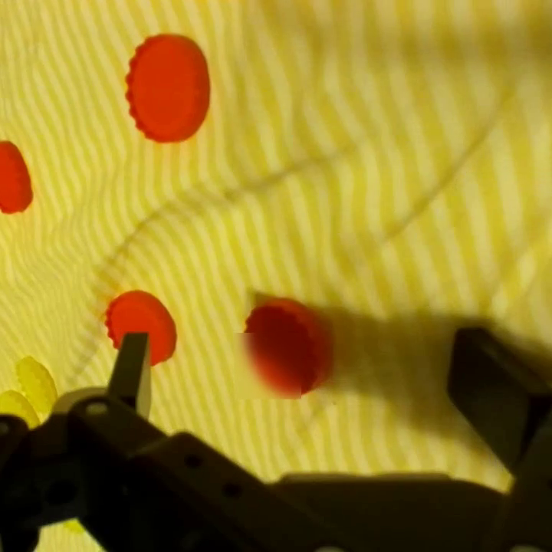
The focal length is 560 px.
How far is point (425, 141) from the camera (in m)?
0.136
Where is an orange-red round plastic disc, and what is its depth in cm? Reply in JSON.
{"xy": [290, 346], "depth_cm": 18.1}
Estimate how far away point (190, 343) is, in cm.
21.3
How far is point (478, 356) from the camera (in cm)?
14.1
